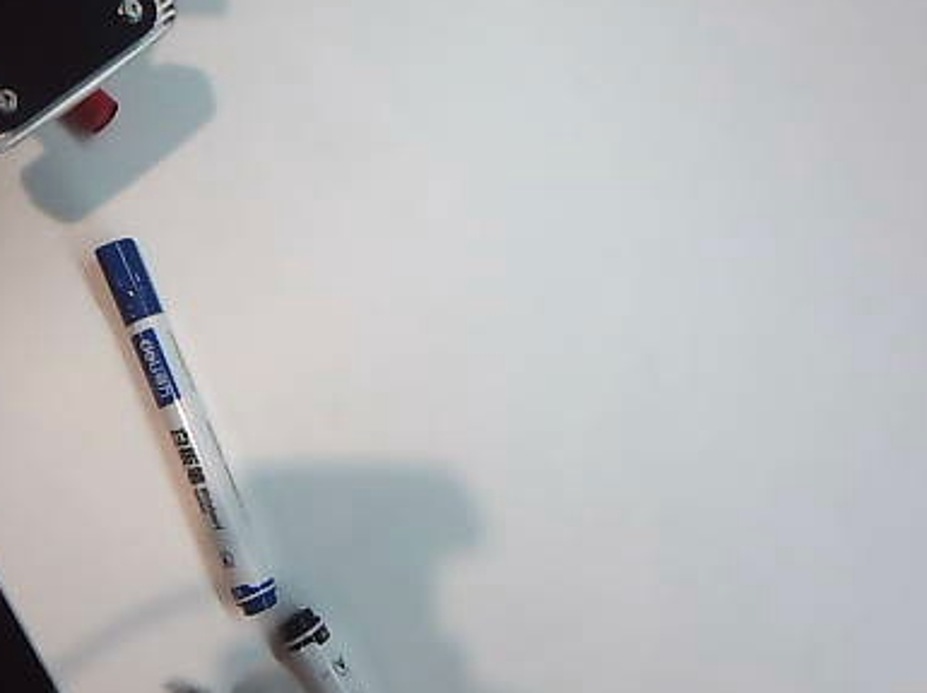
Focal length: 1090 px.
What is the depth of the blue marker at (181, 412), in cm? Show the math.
Real size ≈ 14.4 cm
Edges: (113, 241), (261, 612)
Size in the image = √((261 − 113)² + (612 − 241)²) = 399 px
Depth = focal length × real size / size in the image = 1090 × 14.4 / 399 = 39.3 cm
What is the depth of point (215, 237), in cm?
42.3
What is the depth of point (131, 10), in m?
0.315
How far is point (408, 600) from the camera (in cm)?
40.8
